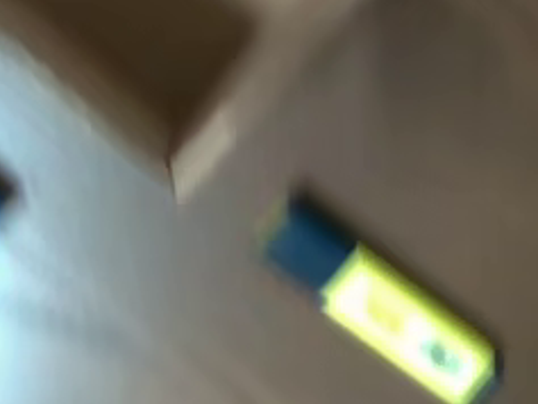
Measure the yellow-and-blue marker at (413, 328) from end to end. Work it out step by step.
Physical size ≈ 11.3 cm
Endpoints: (278, 223), (491, 389)
Size in pixels = √((491 − 278)² + (389 − 223)²) = 270 px
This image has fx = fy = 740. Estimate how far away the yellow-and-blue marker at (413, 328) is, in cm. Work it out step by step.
Distance from the camera = focal length × physical size / size in pixels = 740 × 11.3 / 270 = 31.0 cm
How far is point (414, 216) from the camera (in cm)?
29.5
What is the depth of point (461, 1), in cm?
28.4
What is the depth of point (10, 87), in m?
0.266
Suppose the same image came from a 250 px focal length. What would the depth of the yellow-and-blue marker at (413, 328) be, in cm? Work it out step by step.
Distance from the camera = focal length × physical size / size in pixels = 250 × 11.3 / 270 = 10.5 cm
